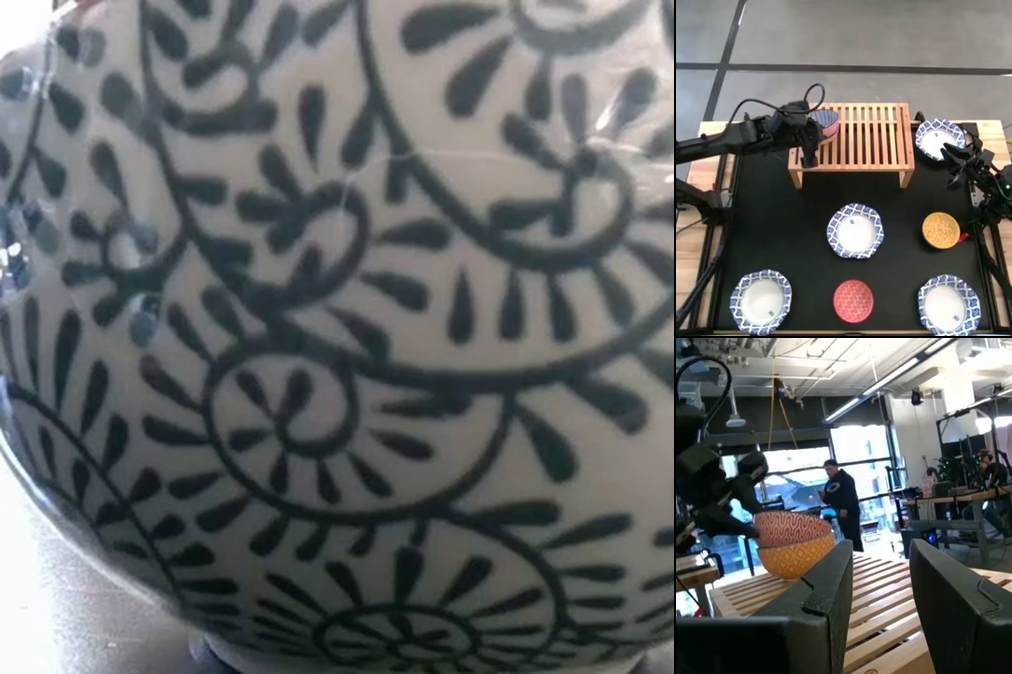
<question>Please estimate the fingertips' distance from the orange-sided bowl at (795, 562). Reply in plain English.</question>
<answer>Straight-line range from the fingertips to the orange-sided bowl at (795, 562): 34.0 centimetres.</answer>
